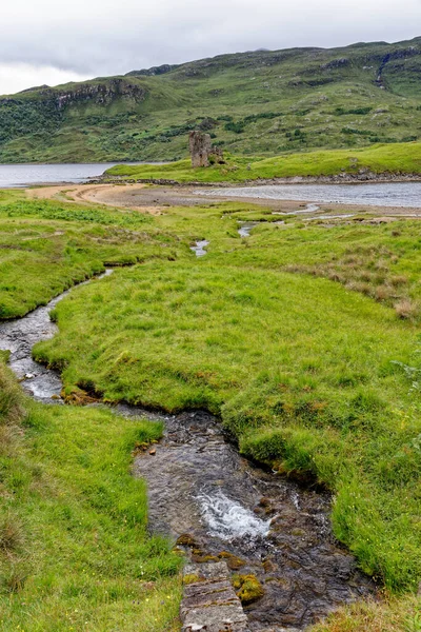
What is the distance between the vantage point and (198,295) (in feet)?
87.9

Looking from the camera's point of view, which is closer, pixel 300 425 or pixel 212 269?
pixel 300 425

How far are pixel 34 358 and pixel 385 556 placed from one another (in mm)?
18732

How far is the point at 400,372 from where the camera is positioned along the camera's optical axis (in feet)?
55.9

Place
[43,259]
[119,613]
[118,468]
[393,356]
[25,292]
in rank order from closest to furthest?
1. [119,613]
2. [118,468]
3. [393,356]
4. [25,292]
5. [43,259]

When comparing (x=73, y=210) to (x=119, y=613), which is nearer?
(x=119, y=613)

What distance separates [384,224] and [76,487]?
147 ft

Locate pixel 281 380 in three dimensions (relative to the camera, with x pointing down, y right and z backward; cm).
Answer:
(253, 277, -1698)

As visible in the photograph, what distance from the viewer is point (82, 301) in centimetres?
2969

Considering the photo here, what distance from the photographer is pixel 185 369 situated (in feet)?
62.7

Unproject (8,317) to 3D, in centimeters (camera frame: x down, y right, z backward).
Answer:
(11, -1343, -2900)

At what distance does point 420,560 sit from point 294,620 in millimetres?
3166

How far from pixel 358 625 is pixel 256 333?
15220mm

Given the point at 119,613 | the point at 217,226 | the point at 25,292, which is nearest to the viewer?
the point at 119,613

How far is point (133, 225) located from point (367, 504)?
53.5 metres

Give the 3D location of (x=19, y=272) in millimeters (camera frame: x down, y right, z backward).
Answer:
(-3590, -15700, -35781)

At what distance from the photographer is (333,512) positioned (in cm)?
1173

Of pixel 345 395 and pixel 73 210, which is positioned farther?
pixel 73 210

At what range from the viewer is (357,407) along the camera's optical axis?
14.9 m

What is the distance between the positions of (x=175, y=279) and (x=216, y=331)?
9133 mm

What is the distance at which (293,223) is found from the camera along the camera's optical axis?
6250cm

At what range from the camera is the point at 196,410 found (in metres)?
17.6

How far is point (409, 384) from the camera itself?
53.0 feet
